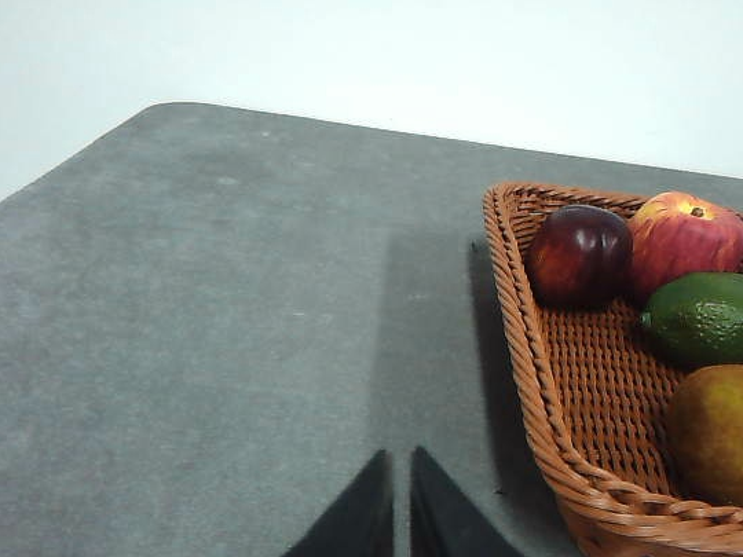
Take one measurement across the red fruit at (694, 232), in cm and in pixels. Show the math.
Physical span ≈ 6.5 cm
Opposite edges: (633, 253), (739, 218)
Span in the image = sqrt((739 - 633)^2 + (253 - 218)^2) = 112 px
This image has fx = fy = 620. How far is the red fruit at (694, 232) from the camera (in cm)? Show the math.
Distance from the camera = focal length * physical span / span in the image = 620 * 6.5 / 112 = 36.0 cm
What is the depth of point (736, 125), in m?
0.701
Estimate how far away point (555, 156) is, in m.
0.709
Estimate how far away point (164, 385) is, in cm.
30.6
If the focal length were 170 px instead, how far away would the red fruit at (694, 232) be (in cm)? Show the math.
Distance from the camera = focal length * physical span / span in the image = 170 * 6.5 / 112 = 9.9 cm
